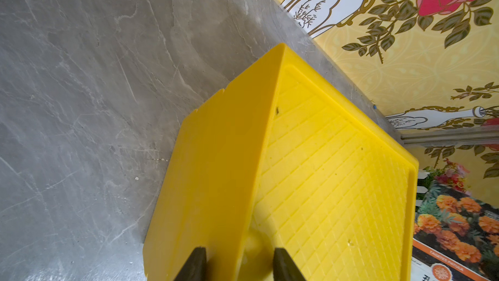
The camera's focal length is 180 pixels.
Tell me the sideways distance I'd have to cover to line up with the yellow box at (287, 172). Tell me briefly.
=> 2.8 centimeters to the right.
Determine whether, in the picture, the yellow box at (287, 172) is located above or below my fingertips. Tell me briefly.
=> In the picture, the yellow box at (287, 172) is above the fingertips.
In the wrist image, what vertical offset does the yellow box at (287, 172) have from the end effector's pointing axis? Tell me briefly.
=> Estimate: 3.4 centimeters up.
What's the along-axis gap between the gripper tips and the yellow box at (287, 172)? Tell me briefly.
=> 2.4 centimeters or so.
